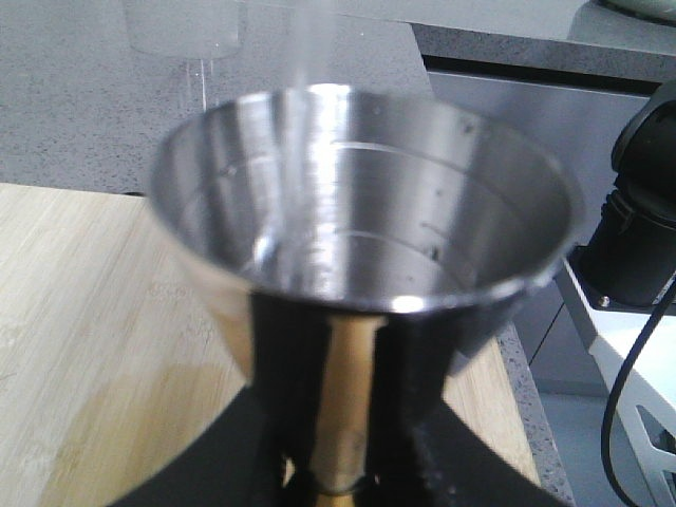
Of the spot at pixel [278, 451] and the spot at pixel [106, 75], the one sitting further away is the spot at pixel [106, 75].
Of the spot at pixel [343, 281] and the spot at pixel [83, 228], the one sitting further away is the spot at pixel [83, 228].
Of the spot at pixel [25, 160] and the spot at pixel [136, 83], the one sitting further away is the spot at pixel [136, 83].
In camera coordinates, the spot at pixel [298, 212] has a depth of 5 in.
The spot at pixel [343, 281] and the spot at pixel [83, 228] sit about 7 in from each other.
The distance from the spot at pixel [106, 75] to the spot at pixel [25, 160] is 5 in.
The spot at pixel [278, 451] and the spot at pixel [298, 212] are 2 in apart.
